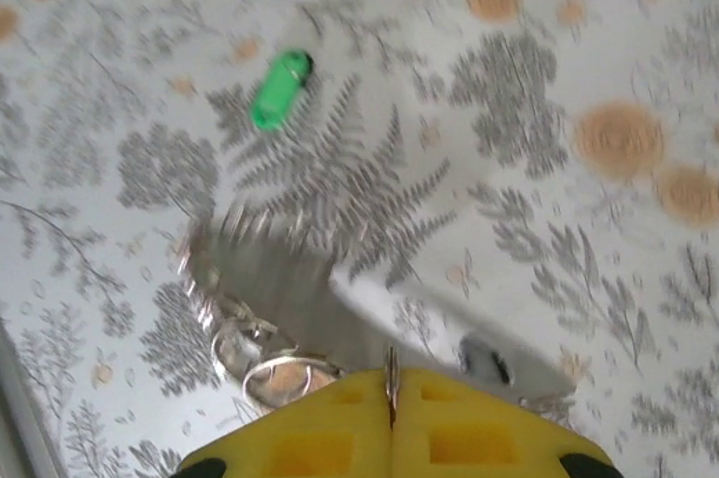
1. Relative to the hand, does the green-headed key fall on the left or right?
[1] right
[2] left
[2]
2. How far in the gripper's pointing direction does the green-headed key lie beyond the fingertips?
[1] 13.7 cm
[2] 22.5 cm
[2]
